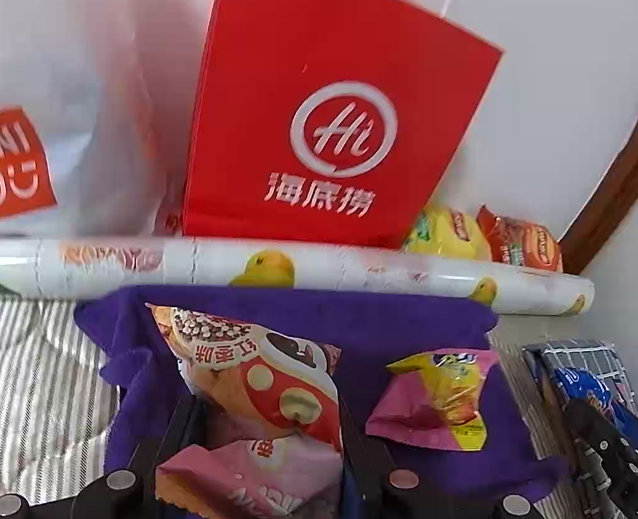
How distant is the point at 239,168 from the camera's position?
301mm

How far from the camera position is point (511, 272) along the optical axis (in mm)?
429

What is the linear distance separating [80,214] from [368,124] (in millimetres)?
233

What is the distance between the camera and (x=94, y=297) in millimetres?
262

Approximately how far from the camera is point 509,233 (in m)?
0.525

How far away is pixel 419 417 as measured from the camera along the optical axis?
27.1cm

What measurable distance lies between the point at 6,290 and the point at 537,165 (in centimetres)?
67.9

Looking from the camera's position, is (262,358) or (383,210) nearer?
(262,358)

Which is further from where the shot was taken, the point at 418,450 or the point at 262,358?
the point at 418,450

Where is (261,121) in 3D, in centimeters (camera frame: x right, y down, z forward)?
(-4.0, -10.4, 27.5)

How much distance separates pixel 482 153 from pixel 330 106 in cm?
30.8

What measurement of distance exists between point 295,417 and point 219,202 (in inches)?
10.26

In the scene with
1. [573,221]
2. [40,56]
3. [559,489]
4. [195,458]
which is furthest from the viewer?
[573,221]

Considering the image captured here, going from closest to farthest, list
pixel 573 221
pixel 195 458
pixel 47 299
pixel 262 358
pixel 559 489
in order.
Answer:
pixel 195 458 → pixel 262 358 → pixel 47 299 → pixel 559 489 → pixel 573 221

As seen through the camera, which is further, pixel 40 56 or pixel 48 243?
pixel 48 243

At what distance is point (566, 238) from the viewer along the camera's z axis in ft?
2.167

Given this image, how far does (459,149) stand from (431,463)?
0.384 metres

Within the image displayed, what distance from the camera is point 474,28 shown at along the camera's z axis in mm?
358

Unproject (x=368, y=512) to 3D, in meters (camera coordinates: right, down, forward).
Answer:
(0.012, 0.049, 0.065)

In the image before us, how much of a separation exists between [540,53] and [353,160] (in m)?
0.333

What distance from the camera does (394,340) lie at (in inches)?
13.92

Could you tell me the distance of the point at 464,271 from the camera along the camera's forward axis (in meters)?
0.391

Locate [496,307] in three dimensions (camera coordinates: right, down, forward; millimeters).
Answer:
(218, 52, 433)
